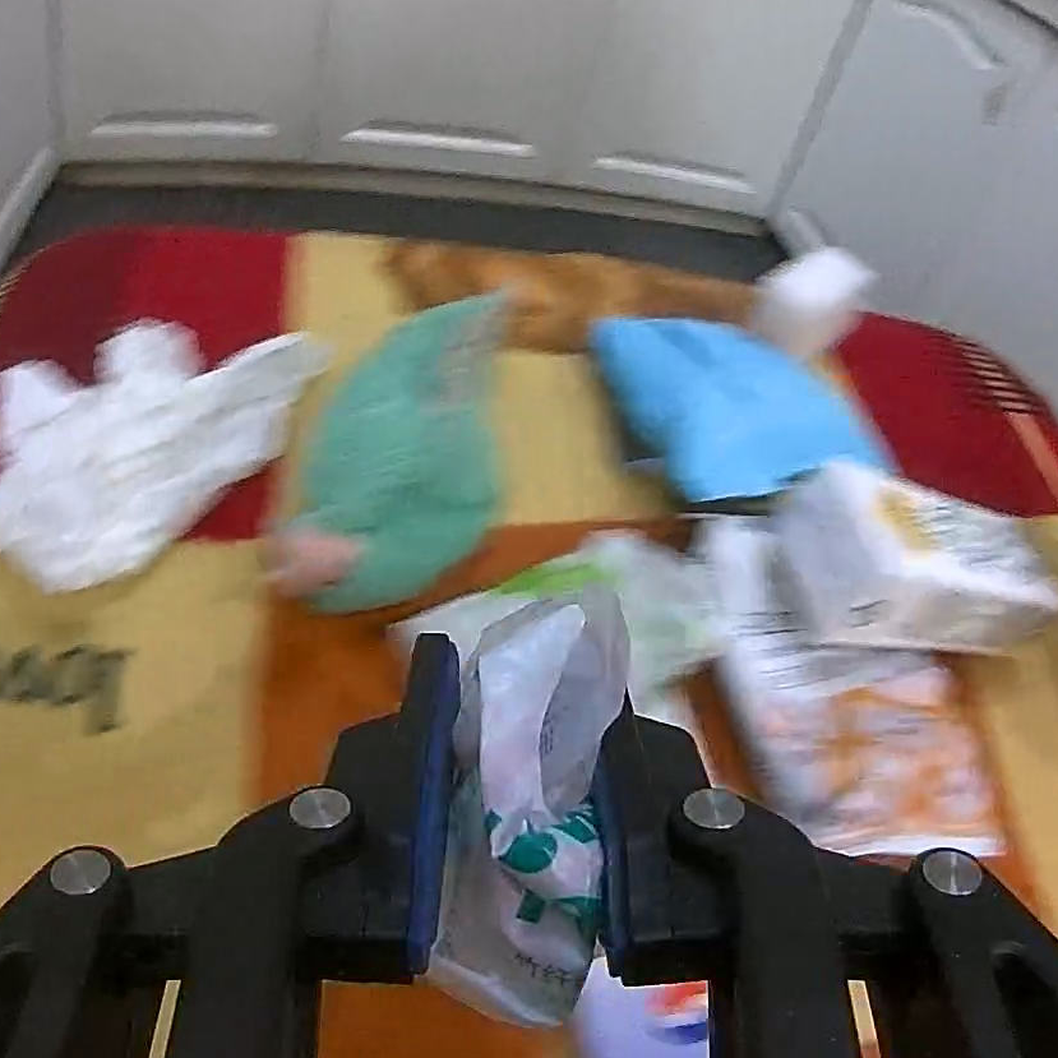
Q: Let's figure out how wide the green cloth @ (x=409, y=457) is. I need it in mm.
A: 57 millimeters
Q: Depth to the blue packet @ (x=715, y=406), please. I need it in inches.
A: 9.9 inches
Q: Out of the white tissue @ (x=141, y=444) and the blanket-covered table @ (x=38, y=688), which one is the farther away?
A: The white tissue
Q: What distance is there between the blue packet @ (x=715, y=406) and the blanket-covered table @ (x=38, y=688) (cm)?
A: 22.4 centimeters
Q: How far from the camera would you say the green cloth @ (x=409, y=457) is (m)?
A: 0.212 meters
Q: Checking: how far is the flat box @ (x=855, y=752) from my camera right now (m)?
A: 0.183 meters
